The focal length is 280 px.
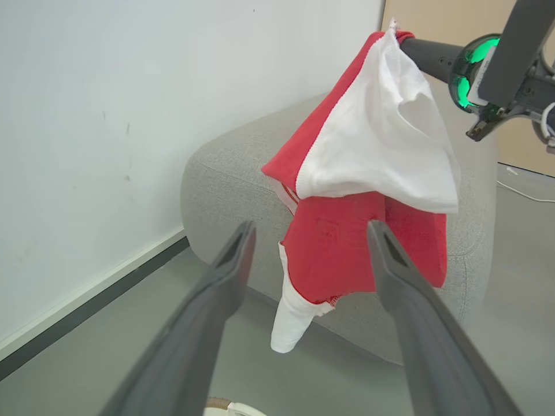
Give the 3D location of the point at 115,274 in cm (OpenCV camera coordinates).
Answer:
(-34.2, 14.2, 61.9)

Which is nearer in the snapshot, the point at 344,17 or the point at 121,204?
the point at 121,204

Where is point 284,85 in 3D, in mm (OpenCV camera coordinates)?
(26, -386, 896)

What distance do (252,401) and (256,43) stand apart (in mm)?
812

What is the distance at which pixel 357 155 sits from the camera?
0.222 metres

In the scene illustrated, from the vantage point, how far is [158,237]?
27.37 inches

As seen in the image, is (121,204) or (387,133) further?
(121,204)

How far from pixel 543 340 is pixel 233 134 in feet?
2.622

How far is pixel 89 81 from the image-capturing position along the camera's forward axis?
0.481 m

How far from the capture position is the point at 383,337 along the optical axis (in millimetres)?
400

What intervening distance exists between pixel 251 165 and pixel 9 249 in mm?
403

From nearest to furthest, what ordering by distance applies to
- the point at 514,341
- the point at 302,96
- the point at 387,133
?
the point at 387,133
the point at 514,341
the point at 302,96

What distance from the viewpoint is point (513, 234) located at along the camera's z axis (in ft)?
2.647

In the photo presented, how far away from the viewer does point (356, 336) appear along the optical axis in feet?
1.422

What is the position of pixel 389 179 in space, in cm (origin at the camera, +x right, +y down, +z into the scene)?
(8.8, -2.2, 21.0)

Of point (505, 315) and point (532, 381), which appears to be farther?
point (505, 315)

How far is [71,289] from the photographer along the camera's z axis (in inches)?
22.18

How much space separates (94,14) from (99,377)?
60.8 centimetres

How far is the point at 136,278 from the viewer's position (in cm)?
66.9

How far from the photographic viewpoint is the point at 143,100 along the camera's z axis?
56.1 cm

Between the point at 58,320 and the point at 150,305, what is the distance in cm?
16.1

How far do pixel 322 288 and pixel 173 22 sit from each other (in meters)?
0.565

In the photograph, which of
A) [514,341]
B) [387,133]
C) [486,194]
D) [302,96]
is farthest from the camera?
[302,96]
